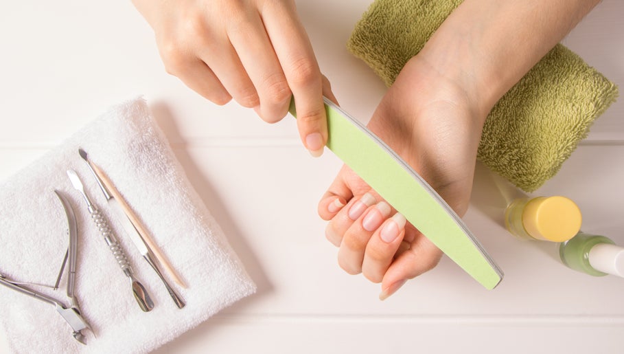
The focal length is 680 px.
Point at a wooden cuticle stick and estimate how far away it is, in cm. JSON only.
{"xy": [137, 225], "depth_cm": 43.7}
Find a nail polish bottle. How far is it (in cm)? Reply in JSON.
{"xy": [543, 218], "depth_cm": 40.9}
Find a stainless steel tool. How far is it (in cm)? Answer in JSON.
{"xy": [133, 234], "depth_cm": 43.8}
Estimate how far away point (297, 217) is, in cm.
45.7
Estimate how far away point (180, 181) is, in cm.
44.2
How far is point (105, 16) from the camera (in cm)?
45.9
